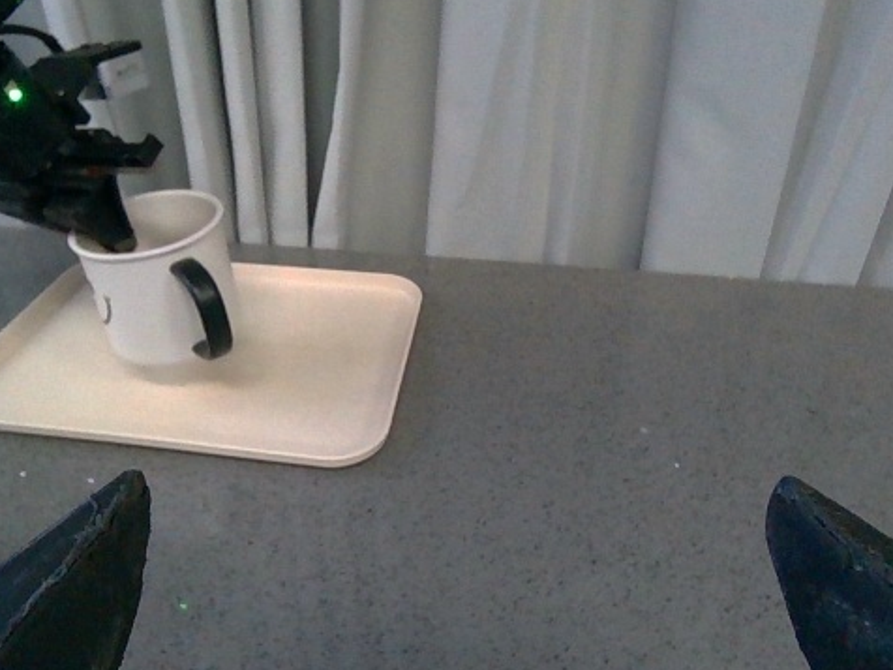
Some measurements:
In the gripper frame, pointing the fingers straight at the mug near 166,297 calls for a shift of 15.4 cm to the left and 14.6 cm down.
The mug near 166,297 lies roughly 39.9 cm from the fingertips.
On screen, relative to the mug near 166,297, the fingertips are lower.
